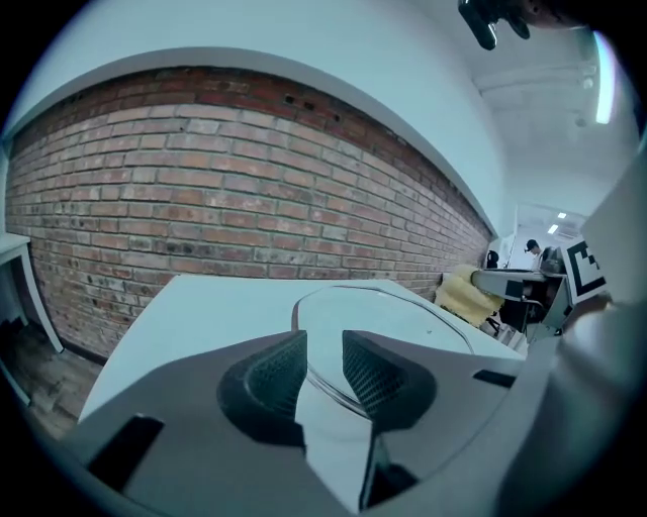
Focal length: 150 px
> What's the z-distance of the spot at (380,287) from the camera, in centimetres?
The depth is 57.0 cm.
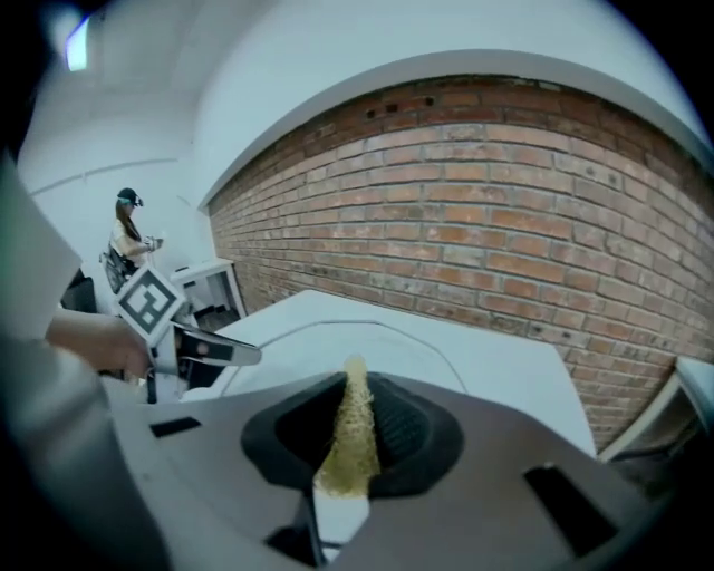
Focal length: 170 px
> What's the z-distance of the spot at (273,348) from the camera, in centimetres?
The depth is 34.0 cm.
